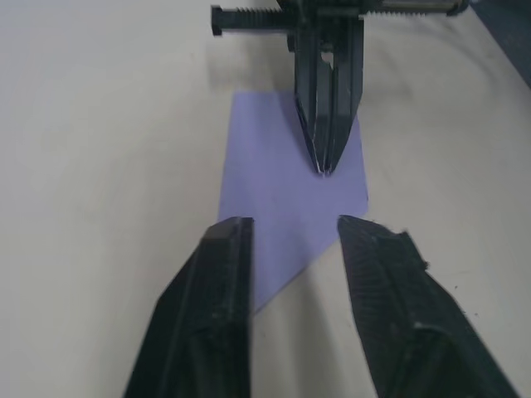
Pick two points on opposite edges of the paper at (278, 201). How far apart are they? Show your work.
Actual size: about 7.0 cm
Opposite edges: (220, 201), (367, 201)
Apparent size = 367 - 220 = 147 px
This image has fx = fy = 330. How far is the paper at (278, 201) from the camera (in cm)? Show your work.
Distance from the camera = focal length * actual size / apparent size = 330 * 7.0 / 147 = 15.7 cm
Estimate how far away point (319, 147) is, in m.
0.157
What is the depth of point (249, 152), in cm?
17.0
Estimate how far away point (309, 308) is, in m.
0.132
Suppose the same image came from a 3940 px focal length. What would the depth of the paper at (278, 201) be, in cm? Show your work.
Distance from the camera = focal length * actual size / apparent size = 3940 * 7.0 / 147 = 187.6 cm
